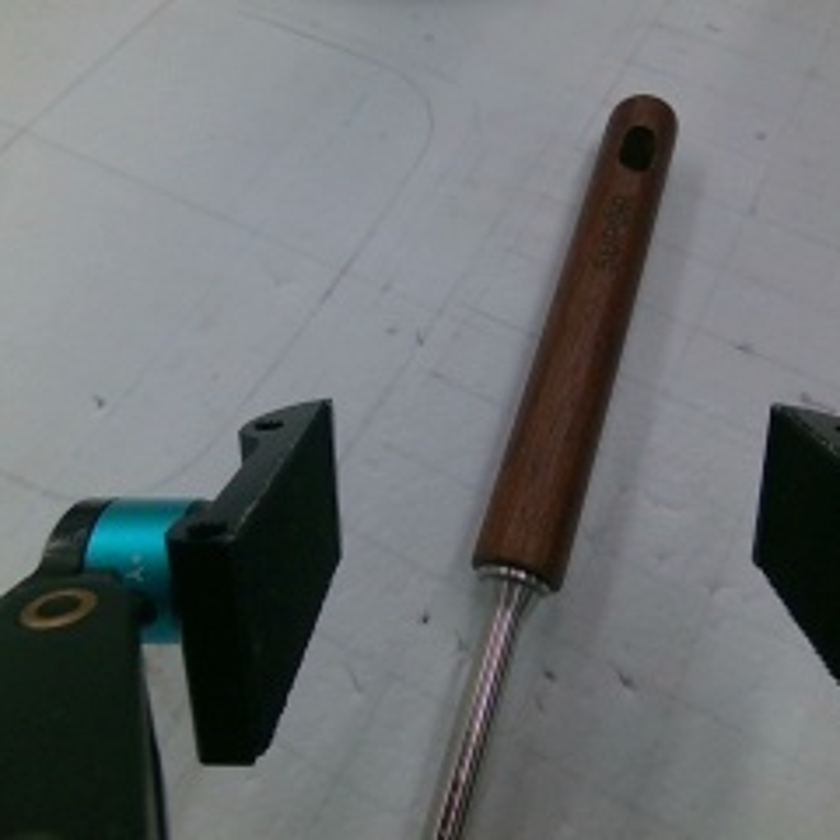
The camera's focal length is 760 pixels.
[request] For the handle to be deleted by the crop, which half of the frame should be trimmed off, right or left?
[reply] right
[request] If y counts upward from the bottom of the image, does max(y of the shaft, y of the handle) equal the y of the shaft?
[reply] no
